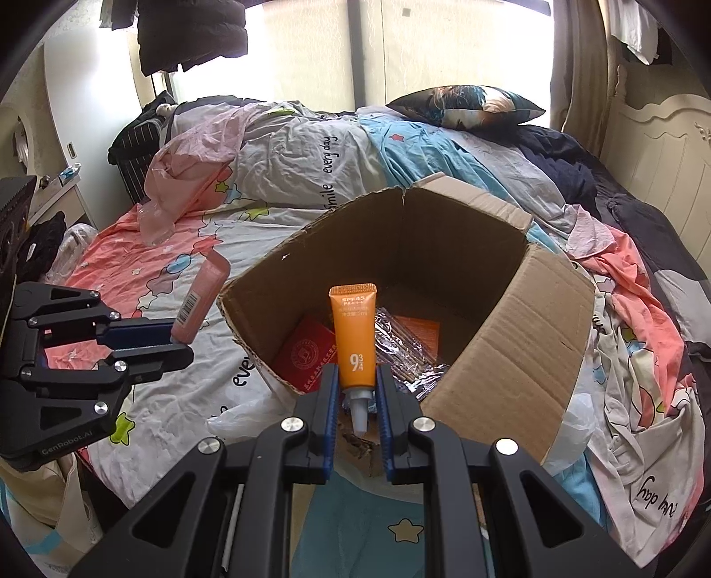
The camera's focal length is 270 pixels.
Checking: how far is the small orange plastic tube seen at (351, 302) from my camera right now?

13.5 centimeters.

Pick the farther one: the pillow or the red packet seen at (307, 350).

The pillow.

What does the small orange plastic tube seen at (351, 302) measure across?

1.7 centimeters.

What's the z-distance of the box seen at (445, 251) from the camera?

31.2 centimeters.

